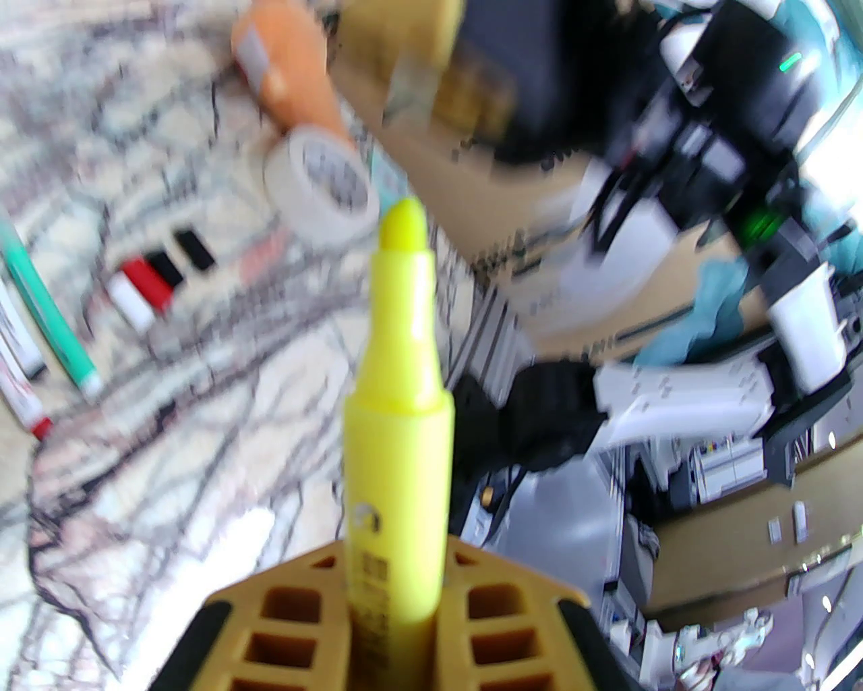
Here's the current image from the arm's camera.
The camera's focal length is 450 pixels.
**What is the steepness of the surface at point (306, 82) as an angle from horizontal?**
32°.

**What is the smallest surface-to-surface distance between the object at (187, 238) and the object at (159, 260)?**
2 centimetres.

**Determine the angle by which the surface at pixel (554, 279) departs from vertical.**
3°.

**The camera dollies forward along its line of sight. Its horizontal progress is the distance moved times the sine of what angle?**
58°.

